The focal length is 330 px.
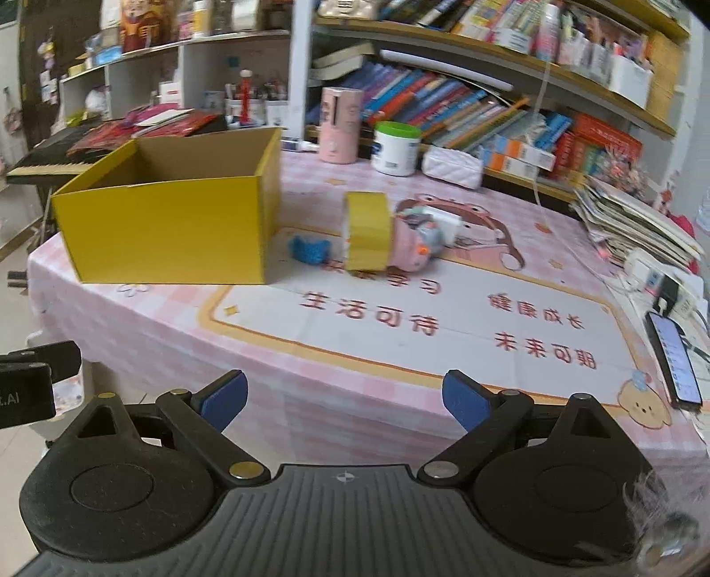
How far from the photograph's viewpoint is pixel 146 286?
32.3 cm

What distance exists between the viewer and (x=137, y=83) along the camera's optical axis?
0.923 meters

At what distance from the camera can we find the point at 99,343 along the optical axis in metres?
0.392

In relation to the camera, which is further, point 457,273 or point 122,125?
point 122,125

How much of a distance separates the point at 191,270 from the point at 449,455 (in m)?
0.322

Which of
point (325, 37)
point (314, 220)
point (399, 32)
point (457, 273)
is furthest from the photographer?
point (325, 37)

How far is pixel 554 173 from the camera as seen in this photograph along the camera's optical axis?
2.200 feet

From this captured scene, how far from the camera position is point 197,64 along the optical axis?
0.783m

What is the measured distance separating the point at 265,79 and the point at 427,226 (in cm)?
90.2

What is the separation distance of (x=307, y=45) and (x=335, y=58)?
0.266ft

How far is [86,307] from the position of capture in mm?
338

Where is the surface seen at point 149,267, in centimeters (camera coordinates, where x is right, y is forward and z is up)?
(-20.6, 31.1, 2.9)

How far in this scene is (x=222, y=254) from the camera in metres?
0.312

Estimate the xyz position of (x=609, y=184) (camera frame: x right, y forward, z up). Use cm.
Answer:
(61.4, 54.5, 25.3)

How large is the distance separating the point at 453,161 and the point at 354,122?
22.0 centimetres

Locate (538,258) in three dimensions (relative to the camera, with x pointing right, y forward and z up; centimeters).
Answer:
(30.8, 45.6, 5.8)

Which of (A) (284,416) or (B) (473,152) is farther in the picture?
(B) (473,152)

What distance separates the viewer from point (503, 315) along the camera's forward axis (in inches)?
13.45

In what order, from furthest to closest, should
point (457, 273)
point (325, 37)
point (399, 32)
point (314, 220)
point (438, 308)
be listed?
point (325, 37), point (399, 32), point (314, 220), point (457, 273), point (438, 308)

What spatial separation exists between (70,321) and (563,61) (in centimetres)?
108.4

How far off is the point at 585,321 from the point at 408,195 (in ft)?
1.216

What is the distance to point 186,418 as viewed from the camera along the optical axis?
0.074m
